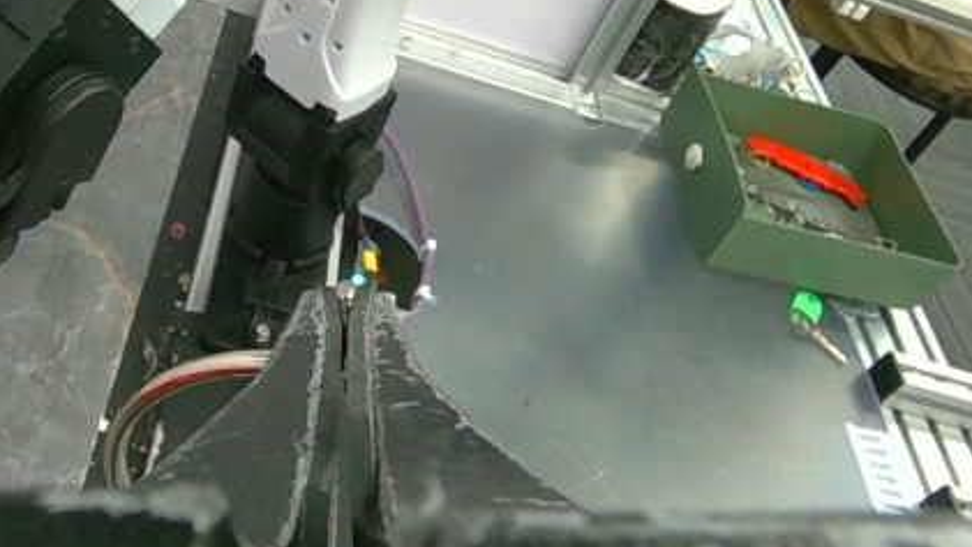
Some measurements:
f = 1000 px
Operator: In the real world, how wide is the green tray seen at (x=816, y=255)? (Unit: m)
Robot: 0.226 m
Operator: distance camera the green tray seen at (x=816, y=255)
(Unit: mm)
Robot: 763 mm
